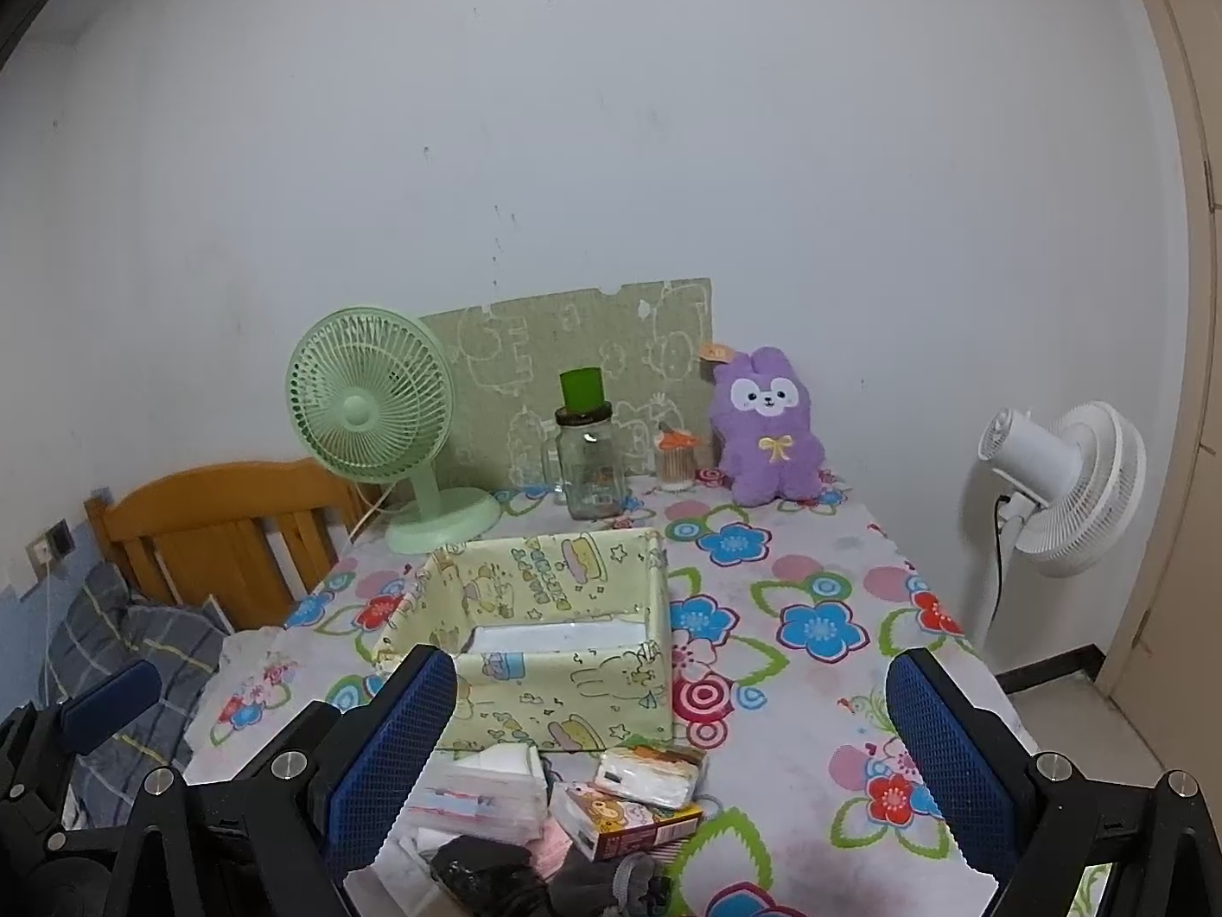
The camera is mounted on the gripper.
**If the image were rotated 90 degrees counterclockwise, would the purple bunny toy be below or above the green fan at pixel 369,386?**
Above

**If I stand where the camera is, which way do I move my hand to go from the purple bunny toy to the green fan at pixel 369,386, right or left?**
Left

